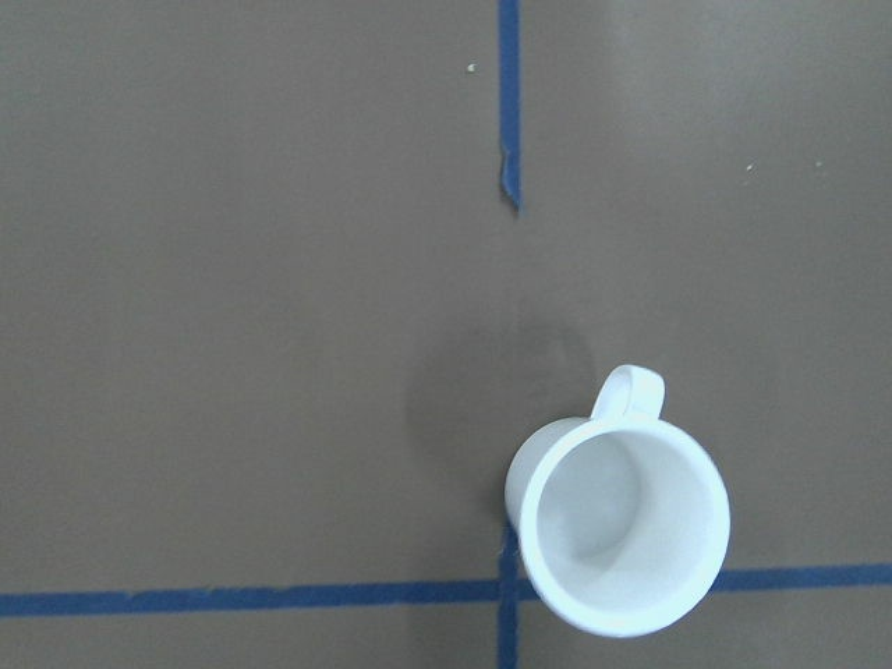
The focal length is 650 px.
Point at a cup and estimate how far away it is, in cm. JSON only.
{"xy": [618, 501], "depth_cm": 29.8}
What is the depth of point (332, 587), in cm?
30.4
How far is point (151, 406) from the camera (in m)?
0.307
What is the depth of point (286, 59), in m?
0.312
